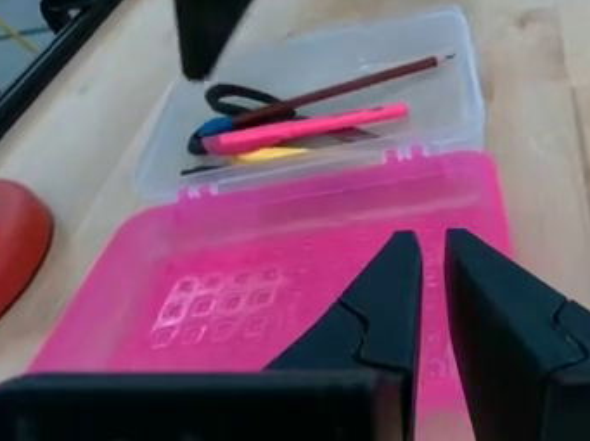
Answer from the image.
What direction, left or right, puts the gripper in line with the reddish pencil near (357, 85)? left
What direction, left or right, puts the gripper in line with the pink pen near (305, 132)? left
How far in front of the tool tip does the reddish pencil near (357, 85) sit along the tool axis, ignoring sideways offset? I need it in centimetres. 29.1
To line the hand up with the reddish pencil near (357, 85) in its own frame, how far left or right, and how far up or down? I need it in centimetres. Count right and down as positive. -2.4, 3.7
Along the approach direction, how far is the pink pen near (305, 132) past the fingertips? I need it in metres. 0.253
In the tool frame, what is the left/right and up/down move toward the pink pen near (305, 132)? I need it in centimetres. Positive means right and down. -5.7, 5.9
